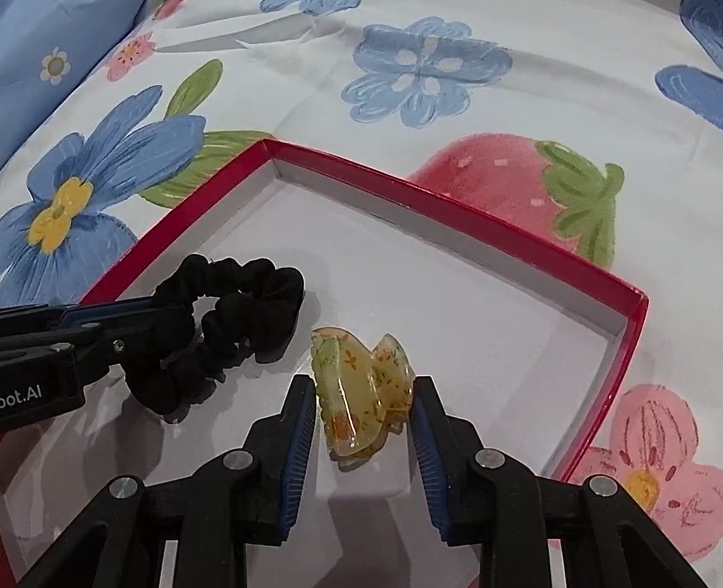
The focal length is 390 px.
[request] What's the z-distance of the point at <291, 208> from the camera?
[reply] 20.0 cm, roughly.
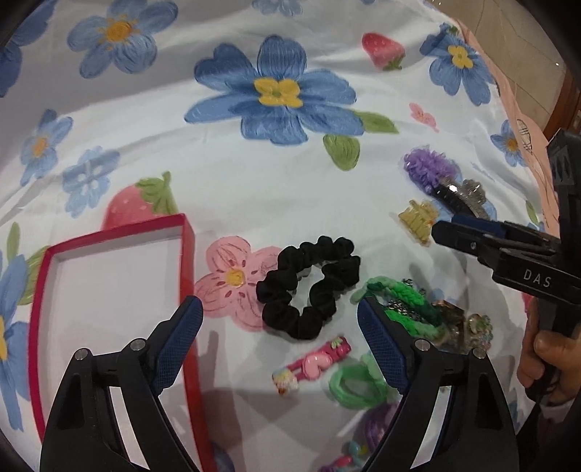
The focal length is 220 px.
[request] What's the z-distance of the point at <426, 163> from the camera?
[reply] 23.5 cm, roughly.
